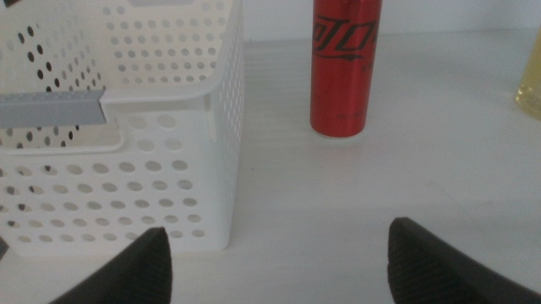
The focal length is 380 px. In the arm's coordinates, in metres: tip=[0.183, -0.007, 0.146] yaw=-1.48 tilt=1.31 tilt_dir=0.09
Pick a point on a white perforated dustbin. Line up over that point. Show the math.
White perforated dustbin: pixel (169, 169)
Going straight down, the gripper lands: below the image
Offset right in the image ≈ -0.062 m
Offset up in the image ≈ 0.094 m
Image right, in the arm's axes = (cos(yaw), sin(yaw)) = (cos(-1.48), sin(-1.48)) = (0.091, -0.996)
Image up, in the arm's axes = (-sin(yaw), cos(yaw)) = (0.996, 0.091)
Move = offset right × image right + offset up × image up = -0.062 × (0.091, -0.996) + 0.094 × (0.996, 0.091) = (0.088, 0.070) m
New position = tip + move = (0.183, -0.007) + (0.088, 0.070) = (0.271, 0.063) m
Length of the move = √(0.088² + 0.070²) = 0.112 m
Lined up to begin with (within 0.02 m)? 0.112 ≥ 0.02, so no
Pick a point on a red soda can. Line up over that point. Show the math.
Red soda can: pixel (345, 67)
Going straight down, the gripper lands: below the image
Offset right in the image ≈ 0.059 m
Offset up in the image ≈ 0.223 m
Image right, in the arm's axes = (cos(yaw), sin(yaw)) = (cos(-1.48), sin(-1.48)) = (0.091, -0.996)
Image up, in the arm's axes = (-sin(yaw), cos(yaw)) = (0.996, 0.091)
Move = offset right × image right + offset up × image up = 0.059 × (0.091, -0.996) + 0.223 × (0.996, 0.091) = (0.227, -0.038) m
New position = tip + move = (0.183, -0.007) + (0.227, -0.038) = (0.410, -0.045) m
Length of the move = √(0.227² + (-0.038)²) = 0.230 m
Lined up to begin with (within 0.02 m)? 0.230 ≥ 0.02, so no
